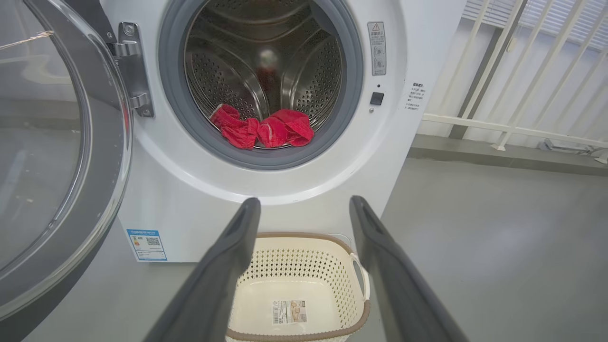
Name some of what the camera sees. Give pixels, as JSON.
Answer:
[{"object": "grey ring", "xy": [261, 160]}]

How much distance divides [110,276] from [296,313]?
1.529ft

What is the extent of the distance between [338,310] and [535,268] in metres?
0.721

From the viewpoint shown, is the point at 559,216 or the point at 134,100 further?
the point at 559,216

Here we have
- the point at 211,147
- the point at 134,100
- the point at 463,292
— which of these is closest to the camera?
the point at 134,100

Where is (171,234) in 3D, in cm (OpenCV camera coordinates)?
(-30.4, 15.4, 53.0)

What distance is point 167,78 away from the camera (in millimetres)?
369

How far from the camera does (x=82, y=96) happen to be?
0.238 metres

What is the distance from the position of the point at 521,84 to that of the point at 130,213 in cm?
196.4

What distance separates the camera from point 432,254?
73.9 cm

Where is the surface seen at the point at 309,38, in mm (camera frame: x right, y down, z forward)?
(18, -335, 589)

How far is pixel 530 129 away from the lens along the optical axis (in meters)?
1.442

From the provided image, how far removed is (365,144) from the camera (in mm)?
473

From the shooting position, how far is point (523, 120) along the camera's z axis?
4.661ft

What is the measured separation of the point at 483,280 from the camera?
26.34 inches

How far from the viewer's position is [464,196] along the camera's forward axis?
3.457 ft

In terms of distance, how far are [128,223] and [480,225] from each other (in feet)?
3.801

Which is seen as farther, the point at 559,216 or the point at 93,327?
the point at 559,216
